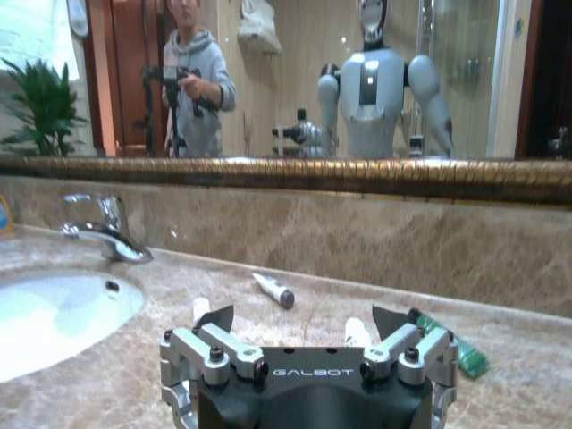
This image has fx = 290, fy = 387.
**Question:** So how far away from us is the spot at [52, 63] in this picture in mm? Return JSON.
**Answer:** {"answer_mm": 1285}

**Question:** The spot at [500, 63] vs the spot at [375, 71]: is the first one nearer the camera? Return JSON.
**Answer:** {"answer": false}

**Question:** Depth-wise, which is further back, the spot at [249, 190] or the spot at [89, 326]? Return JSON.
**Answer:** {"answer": "spot at [249, 190]"}

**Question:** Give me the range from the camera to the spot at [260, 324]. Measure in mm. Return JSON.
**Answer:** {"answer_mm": 443}

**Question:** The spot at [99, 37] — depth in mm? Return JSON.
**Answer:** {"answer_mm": 2124}

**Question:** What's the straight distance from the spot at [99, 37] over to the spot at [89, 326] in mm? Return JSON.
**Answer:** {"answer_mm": 2302}

